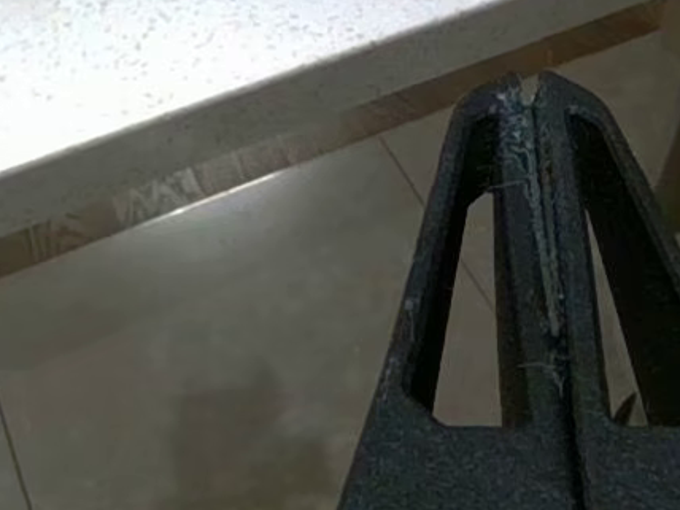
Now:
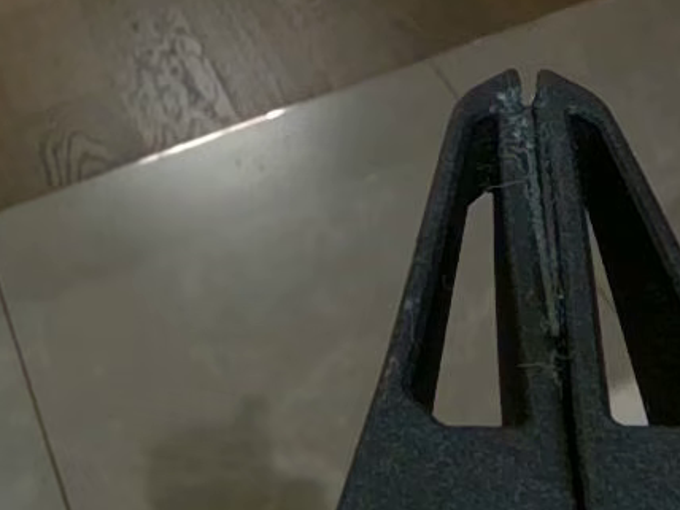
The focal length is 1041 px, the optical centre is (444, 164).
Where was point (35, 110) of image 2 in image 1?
hidden
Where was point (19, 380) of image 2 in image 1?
[2, 443]
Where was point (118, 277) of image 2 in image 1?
[92, 345]
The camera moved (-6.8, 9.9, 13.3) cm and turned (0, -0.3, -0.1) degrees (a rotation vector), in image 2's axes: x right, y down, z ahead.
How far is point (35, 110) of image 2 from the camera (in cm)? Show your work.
In image 1: hidden, so can't triangulate
Depth ≈ 135.0 cm
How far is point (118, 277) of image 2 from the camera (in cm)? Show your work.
In image 1: (92, 345)
Lens distortion: small
With the camera's turn undone = (92, 345) rotated by (0, 0.3, 0.1) degrees = (98, 344)
Parallax in y = 344 − 277 = 67 px
Pixels from centre = 344 − 164 = 180 px
Depth = (focal length × move down − pixels from centre × move ahead) / parallax = (1041 × 9.9 − 180 × 13.3) / 67 = (10305.9 − 2394) / 67 = 7911.9 / 67 = 118.1 cm
